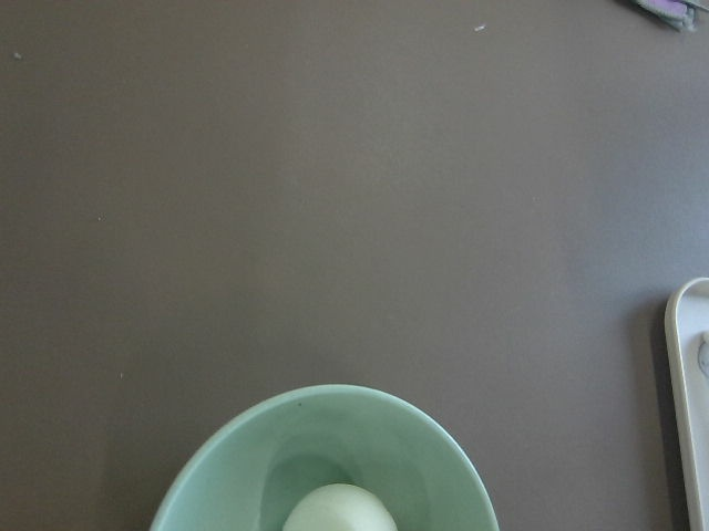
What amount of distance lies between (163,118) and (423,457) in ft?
0.695

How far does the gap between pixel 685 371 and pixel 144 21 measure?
0.379m

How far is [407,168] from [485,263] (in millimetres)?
73

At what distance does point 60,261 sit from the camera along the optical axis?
0.238 m

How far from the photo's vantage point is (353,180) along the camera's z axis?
0.961 ft

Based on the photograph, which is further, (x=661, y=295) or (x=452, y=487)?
(x=661, y=295)

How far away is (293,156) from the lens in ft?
0.939

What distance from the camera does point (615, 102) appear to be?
37.1 centimetres

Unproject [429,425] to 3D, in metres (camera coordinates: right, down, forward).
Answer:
(0.030, 0.063, 0.207)

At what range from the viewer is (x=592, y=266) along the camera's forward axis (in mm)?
324

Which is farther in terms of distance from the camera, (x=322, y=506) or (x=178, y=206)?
(x=178, y=206)

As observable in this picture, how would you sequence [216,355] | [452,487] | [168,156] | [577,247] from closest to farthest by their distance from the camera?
1. [452,487]
2. [216,355]
3. [168,156]
4. [577,247]

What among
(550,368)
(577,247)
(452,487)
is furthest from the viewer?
(577,247)

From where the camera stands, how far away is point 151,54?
279 millimetres

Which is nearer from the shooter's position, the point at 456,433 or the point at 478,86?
the point at 456,433

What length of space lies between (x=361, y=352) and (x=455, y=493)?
0.082 meters

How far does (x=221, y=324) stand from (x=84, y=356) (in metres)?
0.061

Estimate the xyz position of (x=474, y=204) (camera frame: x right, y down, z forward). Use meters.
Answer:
(0.072, -0.039, 0.312)

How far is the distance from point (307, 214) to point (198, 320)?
3.14 inches

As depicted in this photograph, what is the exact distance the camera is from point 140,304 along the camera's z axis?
0.243 m

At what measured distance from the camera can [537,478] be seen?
0.274m

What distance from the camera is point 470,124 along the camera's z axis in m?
0.328

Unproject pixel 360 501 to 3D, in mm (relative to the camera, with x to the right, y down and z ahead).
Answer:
(3, 106, 234)
